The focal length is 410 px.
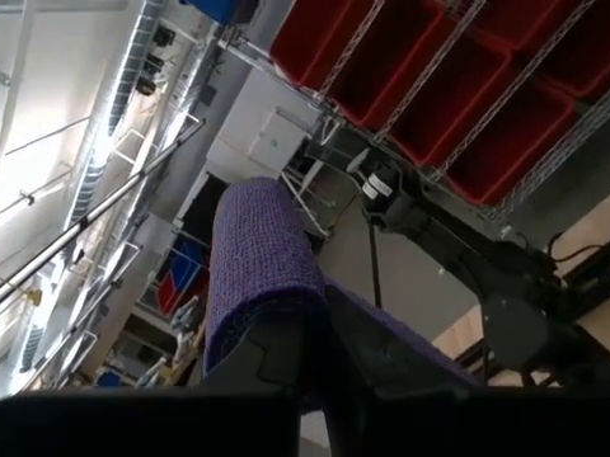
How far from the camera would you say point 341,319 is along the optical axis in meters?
0.083

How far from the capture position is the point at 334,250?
15.116 ft

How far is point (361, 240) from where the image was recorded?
405.0 centimetres

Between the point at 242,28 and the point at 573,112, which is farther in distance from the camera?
the point at 242,28

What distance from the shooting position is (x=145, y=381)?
3781 mm

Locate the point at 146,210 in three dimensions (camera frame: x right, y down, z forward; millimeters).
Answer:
(-2178, -253, 5499)

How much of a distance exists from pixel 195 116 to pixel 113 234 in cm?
188.5

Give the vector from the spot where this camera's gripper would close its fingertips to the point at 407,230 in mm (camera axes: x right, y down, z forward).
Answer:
(132, -17, 444)

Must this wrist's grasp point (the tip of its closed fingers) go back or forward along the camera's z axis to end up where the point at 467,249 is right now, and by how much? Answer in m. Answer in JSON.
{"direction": "forward", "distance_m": 0.405}

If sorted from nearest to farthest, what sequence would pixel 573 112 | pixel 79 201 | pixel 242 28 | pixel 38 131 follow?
pixel 573 112, pixel 242 28, pixel 38 131, pixel 79 201

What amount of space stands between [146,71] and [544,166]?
3960mm

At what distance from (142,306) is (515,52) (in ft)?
16.635

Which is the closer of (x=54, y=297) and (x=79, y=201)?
(x=79, y=201)

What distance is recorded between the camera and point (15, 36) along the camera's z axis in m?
2.786

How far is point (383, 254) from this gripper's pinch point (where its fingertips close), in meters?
3.414

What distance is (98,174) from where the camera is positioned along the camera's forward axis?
162.19 inches

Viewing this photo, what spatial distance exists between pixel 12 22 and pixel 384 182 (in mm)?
3304

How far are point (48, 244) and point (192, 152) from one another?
8.505ft

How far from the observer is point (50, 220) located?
4.221m

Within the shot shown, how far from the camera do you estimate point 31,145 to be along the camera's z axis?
3426 mm

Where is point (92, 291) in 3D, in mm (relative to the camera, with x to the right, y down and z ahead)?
(-2790, 824, 5162)

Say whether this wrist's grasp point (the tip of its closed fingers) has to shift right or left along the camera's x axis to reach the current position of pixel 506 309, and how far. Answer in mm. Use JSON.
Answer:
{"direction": "right", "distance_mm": 195}

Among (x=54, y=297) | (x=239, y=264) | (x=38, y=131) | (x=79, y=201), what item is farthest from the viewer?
(x=54, y=297)

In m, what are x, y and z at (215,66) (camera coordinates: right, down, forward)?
(-1.129, -2.028, 5.084)

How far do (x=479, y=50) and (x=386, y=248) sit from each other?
6.297 ft

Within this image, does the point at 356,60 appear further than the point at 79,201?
No

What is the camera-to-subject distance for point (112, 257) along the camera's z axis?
5.212 m
